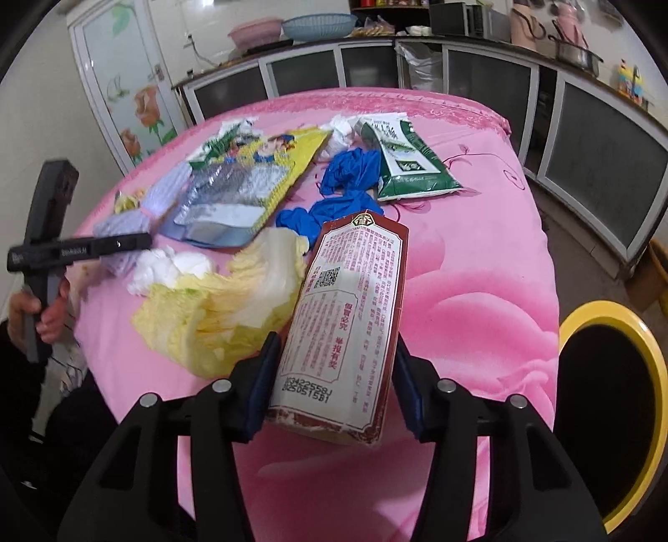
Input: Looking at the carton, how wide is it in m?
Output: about 0.044 meters
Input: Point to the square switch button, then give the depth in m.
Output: not in frame
